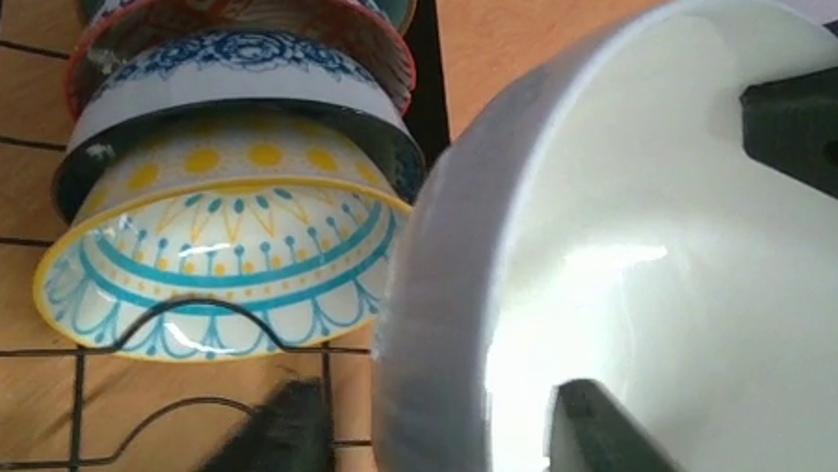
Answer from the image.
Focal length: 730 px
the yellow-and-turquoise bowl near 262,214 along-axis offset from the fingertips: 172 mm
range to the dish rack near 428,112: 307 mm
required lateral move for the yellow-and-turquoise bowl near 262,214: Left
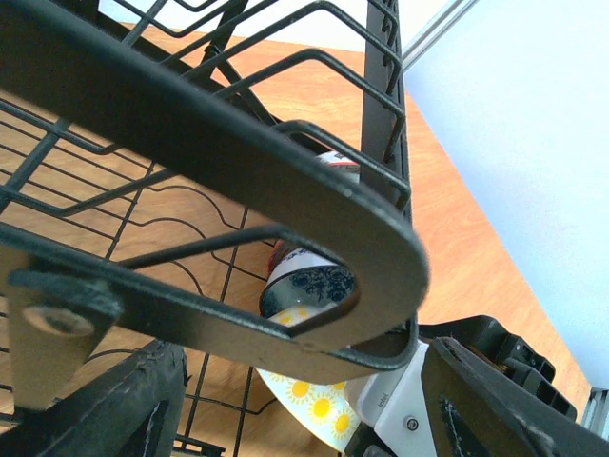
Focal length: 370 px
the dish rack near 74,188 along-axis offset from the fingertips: 186 mm
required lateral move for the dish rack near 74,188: Left
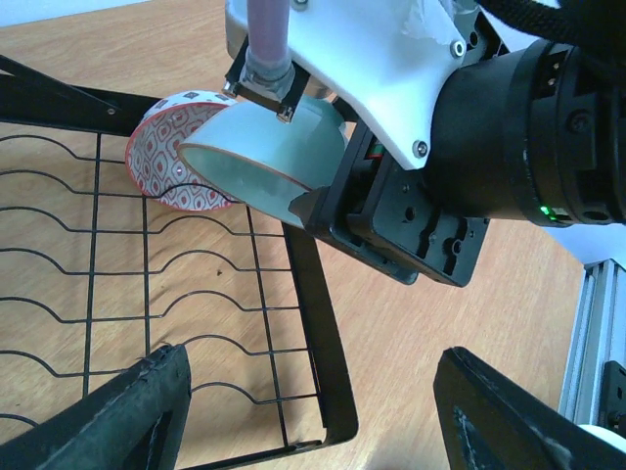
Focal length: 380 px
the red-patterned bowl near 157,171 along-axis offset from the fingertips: 255 mm
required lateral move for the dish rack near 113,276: Left
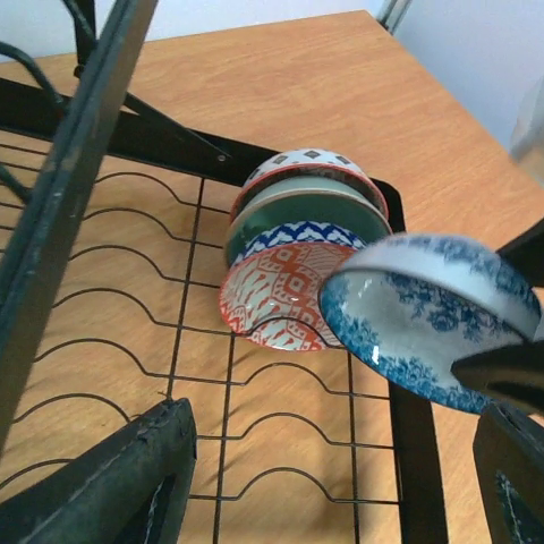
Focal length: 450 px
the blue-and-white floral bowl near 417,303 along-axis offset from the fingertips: 128 mm
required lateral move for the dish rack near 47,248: Left
